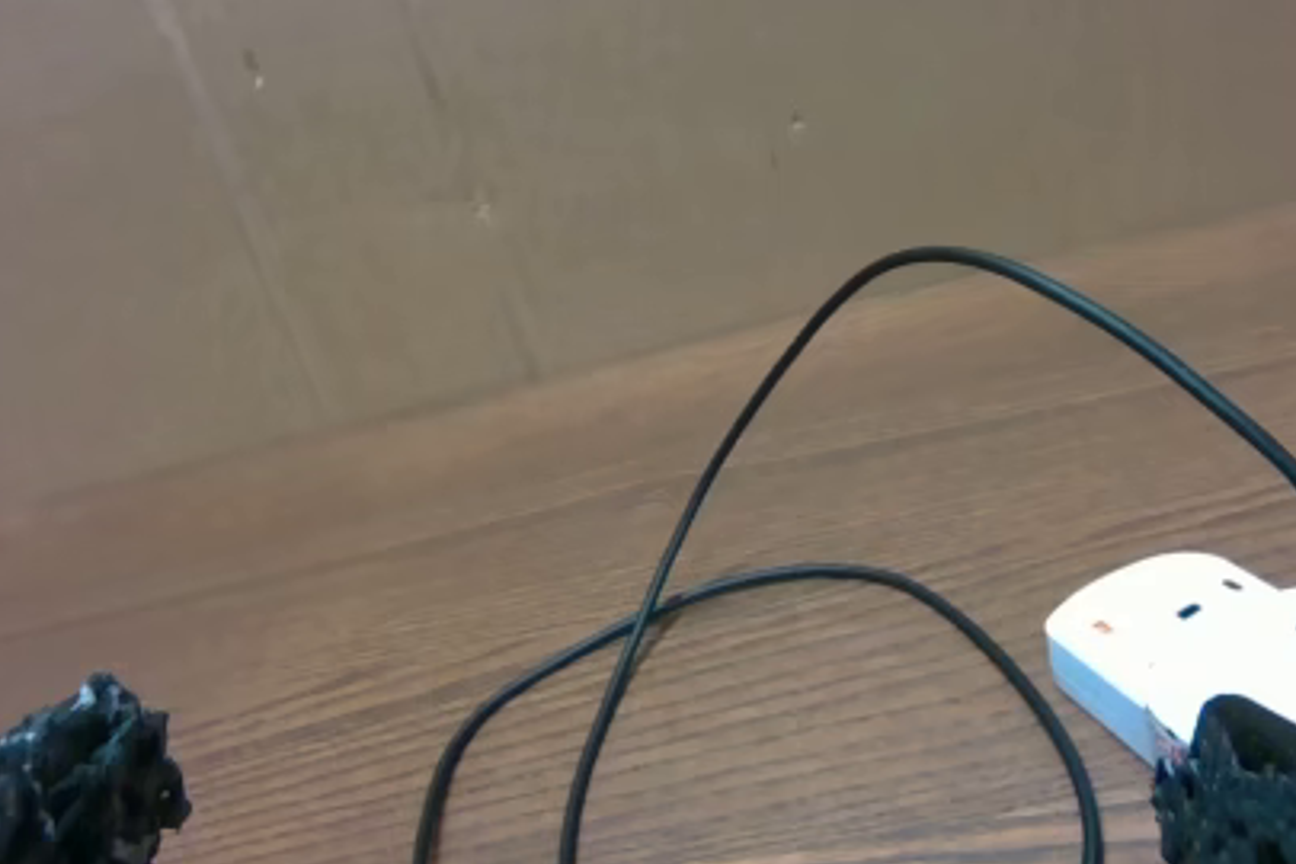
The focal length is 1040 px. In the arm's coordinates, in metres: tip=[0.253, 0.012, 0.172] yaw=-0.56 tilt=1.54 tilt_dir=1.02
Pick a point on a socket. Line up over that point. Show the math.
Socket: at (1272, 657)
Going straight down, the gripper lands: below the image
Error right in the image ≈ 0.105 m
Error up in the image ≈ 0.117 m
Image right, in the arm's axes = (cos(yaw), sin(yaw)) = (cos(-0.56), sin(-0.56)) = (0.847, -0.531)
Image up, in the arm's axes = (-sin(yaw), cos(yaw)) = (0.531, 0.847)
Move = error right * image right + error up * image up = 0.105 * (0.847, -0.531) + 0.117 * (0.531, 0.847) = (0.151, 0.043) m
New position = tip + move = (0.253, 0.012) + (0.151, 0.043) = (0.404, 0.055) m
Length of the move = sqrt(0.151^2 + 0.043^2) = 0.157 m
Lined up already (within 0.02 m)? 0.157 >= 0.02, so no
